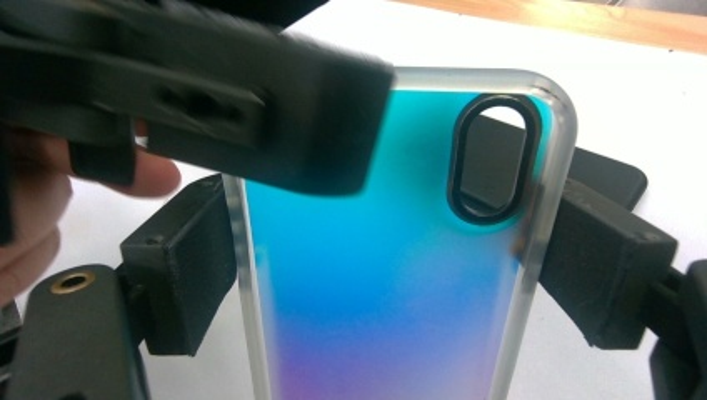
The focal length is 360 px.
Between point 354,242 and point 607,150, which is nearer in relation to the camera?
point 354,242

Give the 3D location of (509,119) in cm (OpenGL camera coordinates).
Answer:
(12.5, 6.5, -29.0)

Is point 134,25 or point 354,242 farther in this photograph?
point 354,242

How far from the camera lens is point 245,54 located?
0.05 m

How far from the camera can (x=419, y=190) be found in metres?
0.08

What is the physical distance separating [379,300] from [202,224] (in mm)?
45

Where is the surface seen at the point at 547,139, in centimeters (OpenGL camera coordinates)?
(3.9, 1.2, -7.2)

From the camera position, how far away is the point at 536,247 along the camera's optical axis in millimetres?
82

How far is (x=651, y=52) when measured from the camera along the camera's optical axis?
0.30 meters

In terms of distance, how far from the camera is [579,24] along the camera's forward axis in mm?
384

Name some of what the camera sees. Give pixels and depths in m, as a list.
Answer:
- phone case (384,250): 0.083 m

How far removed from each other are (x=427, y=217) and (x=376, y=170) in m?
0.02

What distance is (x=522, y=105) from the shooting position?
7.1cm

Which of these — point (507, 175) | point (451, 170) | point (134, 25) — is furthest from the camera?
point (507, 175)

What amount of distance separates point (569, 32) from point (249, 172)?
43.7cm

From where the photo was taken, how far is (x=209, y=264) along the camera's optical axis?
0.08 m

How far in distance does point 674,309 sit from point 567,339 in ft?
0.45

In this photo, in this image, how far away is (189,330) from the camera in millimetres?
73
